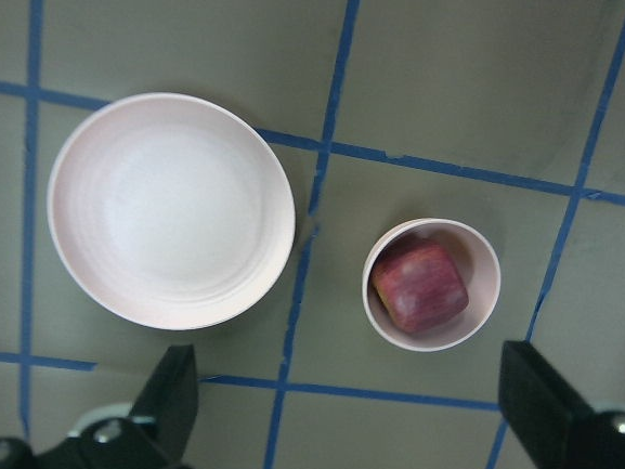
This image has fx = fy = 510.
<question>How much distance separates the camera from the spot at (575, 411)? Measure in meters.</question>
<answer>0.109 meters</answer>
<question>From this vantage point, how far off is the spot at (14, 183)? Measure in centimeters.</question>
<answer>41.8 centimeters</answer>
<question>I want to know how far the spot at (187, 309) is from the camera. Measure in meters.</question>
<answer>0.446 meters</answer>
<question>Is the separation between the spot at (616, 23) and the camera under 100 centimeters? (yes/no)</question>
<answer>yes</answer>
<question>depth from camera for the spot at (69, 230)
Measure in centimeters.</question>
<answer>41.6 centimeters</answer>
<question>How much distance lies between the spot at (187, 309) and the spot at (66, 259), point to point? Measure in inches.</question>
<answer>4.2 inches</answer>
